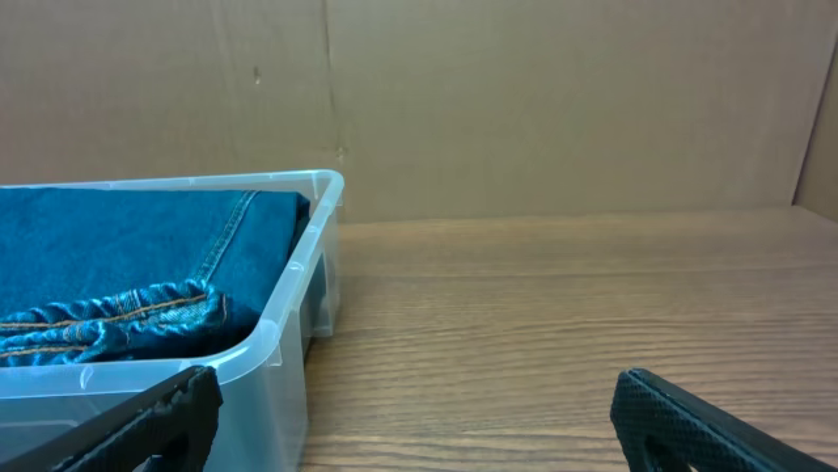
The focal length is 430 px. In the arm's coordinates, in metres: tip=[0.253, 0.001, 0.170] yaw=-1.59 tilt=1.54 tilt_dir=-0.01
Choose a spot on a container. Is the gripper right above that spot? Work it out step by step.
Container: at (54, 395)
Where the gripper would land: below the image
Error right in the image ≈ -0.155 m
Error up in the image ≈ 0.057 m
Image right, in the arm's axes = (cos(yaw), sin(yaw)) = (cos(-1.59), sin(-1.59)) = (-0.019, -1.000)
Image up, in the arm's axes = (-sin(yaw), cos(yaw)) = (1.000, -0.019)
Move = error right * image right + error up * image up = -0.155 * (-0.019, -1.000) + 0.057 * (1.000, -0.019) = (0.060, 0.154) m
Target = tip + move = (0.253, 0.001) + (0.060, 0.154) = (0.313, 0.155) m
Distance to move = sqrt(0.060^2 + 0.154^2) = 0.165 m
Lined up (within 0.02 m)? 0.165 >= 0.02, so no
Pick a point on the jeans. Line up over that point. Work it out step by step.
Jeans: at (140, 270)
Where the gripper would land: below the image
Error right in the image ≈ -0.194 m
Error up in the image ≈ 0.177 m
Image right, in the arm's axes = (cos(yaw), sin(yaw)) = (cos(-1.59), sin(-1.59)) = (-0.019, -1.000)
Image up, in the arm's axes = (-sin(yaw), cos(yaw)) = (1.000, -0.019)
Move = error right * image right + error up * image up = -0.194 * (-0.019, -1.000) + 0.177 * (1.000, -0.019) = (0.181, 0.191) m
Target = tip + move = (0.253, 0.001) + (0.181, 0.191) = (0.434, 0.192) m
Distance to move = sqrt(0.181^2 + 0.191^2) = 0.263 m
Lined up before the move (within 0.02 m)? 0.263 >= 0.02, so no
